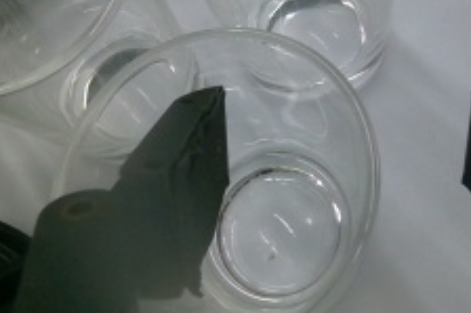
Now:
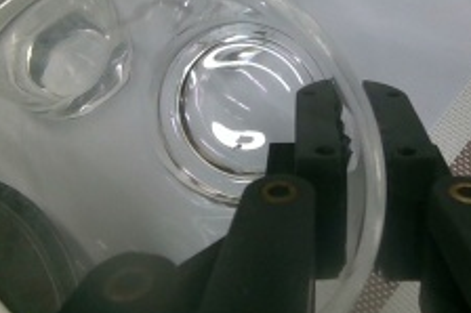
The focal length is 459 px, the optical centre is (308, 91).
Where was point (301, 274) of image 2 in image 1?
on the gripper
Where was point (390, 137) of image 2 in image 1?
on the gripper
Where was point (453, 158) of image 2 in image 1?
out of view
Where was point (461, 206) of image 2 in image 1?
on the gripper
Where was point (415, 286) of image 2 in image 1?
out of view
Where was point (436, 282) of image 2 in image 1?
on the gripper
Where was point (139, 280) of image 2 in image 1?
on the gripper
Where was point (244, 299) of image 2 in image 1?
on the gripper
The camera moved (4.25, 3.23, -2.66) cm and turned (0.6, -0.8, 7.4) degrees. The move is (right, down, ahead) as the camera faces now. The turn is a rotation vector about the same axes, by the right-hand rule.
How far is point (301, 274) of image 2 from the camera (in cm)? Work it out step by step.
Match in image 1: it moves with the camera, so can't triangulate
Depth by eye ≈ 5.6 cm
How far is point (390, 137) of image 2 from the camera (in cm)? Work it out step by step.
Match in image 1: it moves with the camera, so can't triangulate
Depth by eye ≈ 8.6 cm
